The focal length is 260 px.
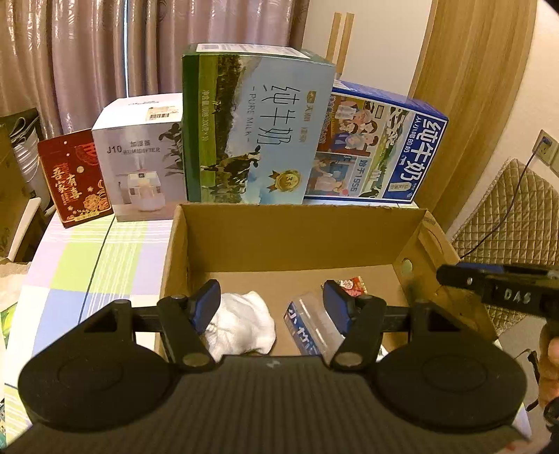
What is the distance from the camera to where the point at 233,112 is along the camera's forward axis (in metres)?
0.323

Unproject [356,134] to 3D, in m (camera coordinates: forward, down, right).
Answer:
(0.429, -0.154, 0.149)

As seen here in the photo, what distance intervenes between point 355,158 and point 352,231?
19.1 cm

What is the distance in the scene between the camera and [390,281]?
395 mm

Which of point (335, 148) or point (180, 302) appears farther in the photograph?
point (335, 148)

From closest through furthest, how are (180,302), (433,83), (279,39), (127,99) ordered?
(180,302) → (127,99) → (433,83) → (279,39)

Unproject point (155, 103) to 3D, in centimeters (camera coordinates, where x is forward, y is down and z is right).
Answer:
(33.4, -17.5, -17.6)

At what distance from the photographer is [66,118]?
38.01 inches

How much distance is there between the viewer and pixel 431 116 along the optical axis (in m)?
0.408

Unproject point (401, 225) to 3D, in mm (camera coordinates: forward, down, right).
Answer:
(343, 6, 184)

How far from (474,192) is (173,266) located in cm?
103.4

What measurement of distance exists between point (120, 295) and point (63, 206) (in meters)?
0.198

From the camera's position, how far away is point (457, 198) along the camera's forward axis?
31.21 inches

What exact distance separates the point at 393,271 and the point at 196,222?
33.1 centimetres

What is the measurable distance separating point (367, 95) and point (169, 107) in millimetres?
316

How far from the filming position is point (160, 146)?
1.089 ft

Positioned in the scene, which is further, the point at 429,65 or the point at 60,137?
the point at 429,65

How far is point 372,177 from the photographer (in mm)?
500

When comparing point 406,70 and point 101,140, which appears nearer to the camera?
point 101,140

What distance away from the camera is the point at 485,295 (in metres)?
0.136

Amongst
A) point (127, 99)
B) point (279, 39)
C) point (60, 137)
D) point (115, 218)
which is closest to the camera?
point (60, 137)

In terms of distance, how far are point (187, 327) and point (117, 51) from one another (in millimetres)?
1296

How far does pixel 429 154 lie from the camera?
46.8 centimetres
